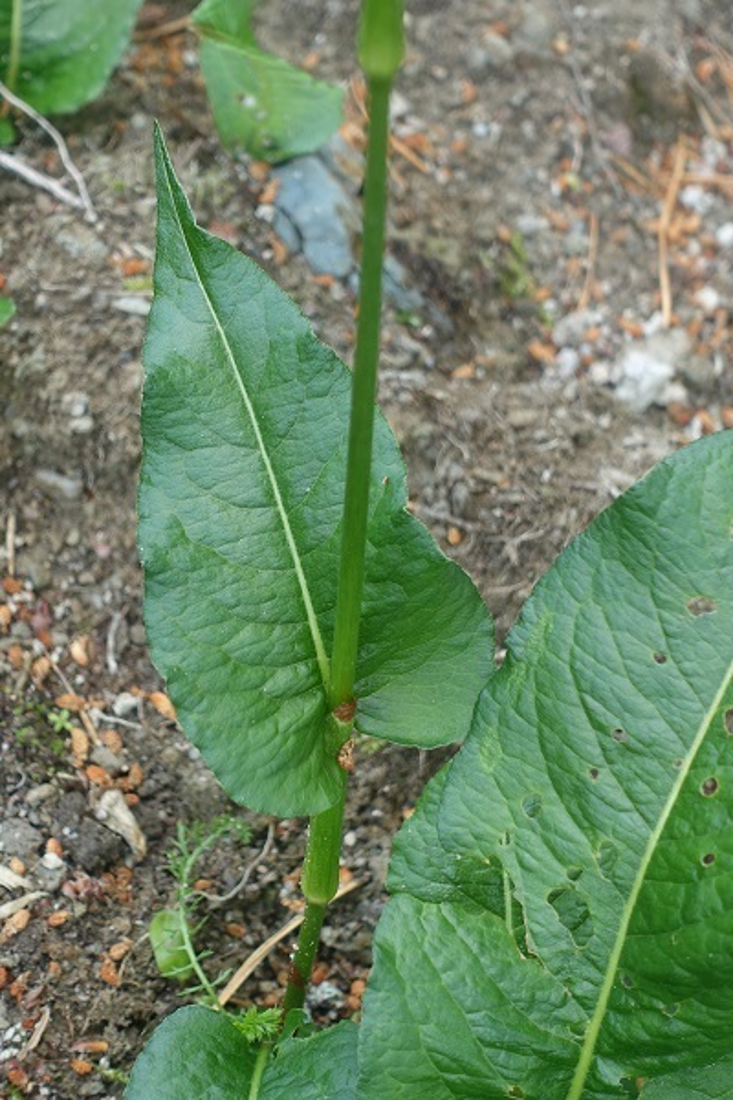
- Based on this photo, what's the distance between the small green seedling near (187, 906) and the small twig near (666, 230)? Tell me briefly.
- Straight line: 0.279 meters.
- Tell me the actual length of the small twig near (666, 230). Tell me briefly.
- around 0.059 meters
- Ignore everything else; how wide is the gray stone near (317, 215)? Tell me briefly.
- 0.022 meters, roughly.
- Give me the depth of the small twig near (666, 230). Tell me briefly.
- Looks like 0.636 meters.
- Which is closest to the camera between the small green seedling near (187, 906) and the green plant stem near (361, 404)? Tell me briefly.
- It looks like the green plant stem is nearer.
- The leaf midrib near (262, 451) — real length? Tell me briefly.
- 0.106 meters or so.
